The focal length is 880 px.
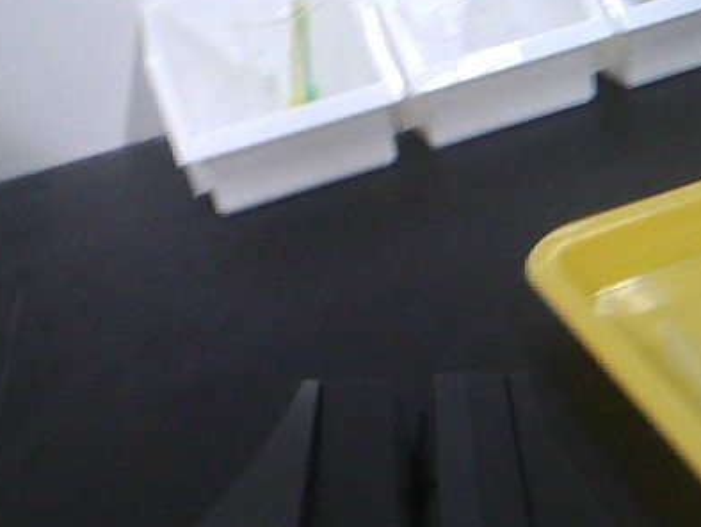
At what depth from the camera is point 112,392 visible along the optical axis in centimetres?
46.4

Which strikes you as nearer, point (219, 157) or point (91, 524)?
point (91, 524)

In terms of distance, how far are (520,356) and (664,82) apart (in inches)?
13.04

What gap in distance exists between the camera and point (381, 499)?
9.5cm

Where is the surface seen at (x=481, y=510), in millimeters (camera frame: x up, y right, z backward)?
(-25, 13, -90)

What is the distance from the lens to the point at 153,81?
1.910 ft

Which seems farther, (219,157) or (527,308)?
(219,157)

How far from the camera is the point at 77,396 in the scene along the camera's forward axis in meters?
0.468

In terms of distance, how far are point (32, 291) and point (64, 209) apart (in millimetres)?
121

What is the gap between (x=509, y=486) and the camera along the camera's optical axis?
3.68 inches

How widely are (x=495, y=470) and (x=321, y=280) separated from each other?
416 mm

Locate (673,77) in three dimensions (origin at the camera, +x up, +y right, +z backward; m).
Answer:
(0.139, 0.242, -0.642)

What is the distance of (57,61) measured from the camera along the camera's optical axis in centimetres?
74.2

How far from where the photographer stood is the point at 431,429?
10.3cm

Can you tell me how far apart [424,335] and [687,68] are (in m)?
0.351

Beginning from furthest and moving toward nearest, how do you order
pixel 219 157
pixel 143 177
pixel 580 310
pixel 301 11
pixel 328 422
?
pixel 143 177 → pixel 301 11 → pixel 219 157 → pixel 580 310 → pixel 328 422

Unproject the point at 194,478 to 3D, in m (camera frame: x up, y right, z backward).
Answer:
(-0.092, -0.066, -0.392)

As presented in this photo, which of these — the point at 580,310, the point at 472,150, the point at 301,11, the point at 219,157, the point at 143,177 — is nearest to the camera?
the point at 580,310

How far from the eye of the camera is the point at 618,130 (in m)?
0.589

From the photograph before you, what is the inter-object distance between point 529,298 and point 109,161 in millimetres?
440

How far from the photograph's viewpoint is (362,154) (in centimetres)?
61.3

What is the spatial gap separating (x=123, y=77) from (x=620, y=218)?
486 mm

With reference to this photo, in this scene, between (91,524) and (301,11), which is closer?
(91,524)
